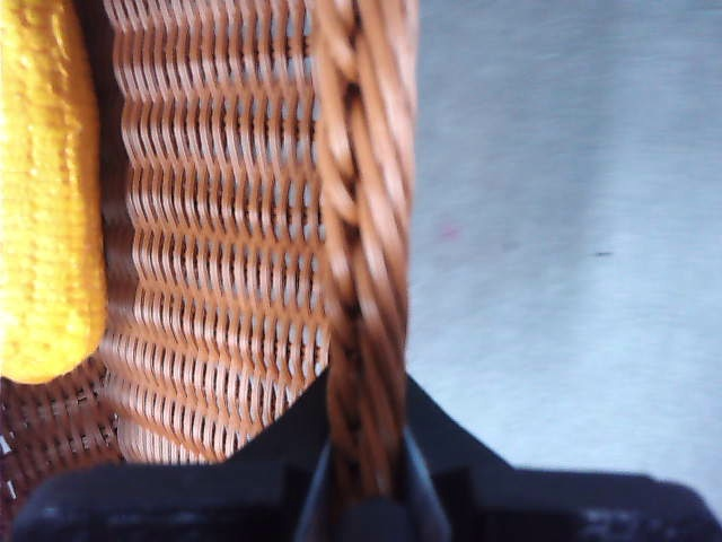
Query: Checking: how far is the surface at (235, 436) from my camera right now? Answer in a sentence.
Result: Seen from the camera, the surface at (235, 436) lies at a depth of 7.2 inches.
Query: Depth-wise, which is further back, the surface at (302, 430) or the basket at (169, 203)? Answer in a sentence.
Result: Of the surface at (302, 430) and the basket at (169, 203), the more remote from the camera is the basket at (169, 203).
Query: What's the distance from my viewpoint to the surface at (267, 24)? Use a full sentence.
Result: The distance between the camera and the surface at (267, 24) comes out to 6.2 inches.
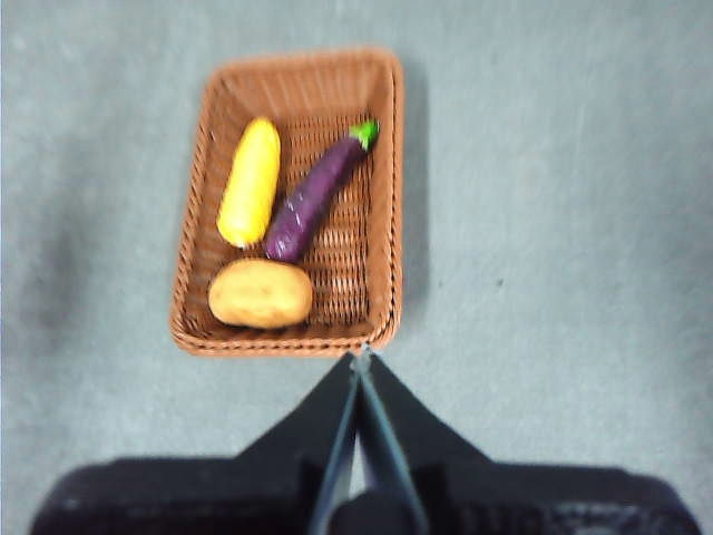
Query: Checking: how far is the surface at (694, 244) from my camera right now? Answer in a sentence.
Result: Seen from the camera, the surface at (694, 244) lies at a depth of 17.1 inches.
Query: What's the distance from my viewpoint to the surface at (613, 50)? Use a full sentence.
Result: The distance between the camera and the surface at (613, 50) comes out to 19.7 inches.
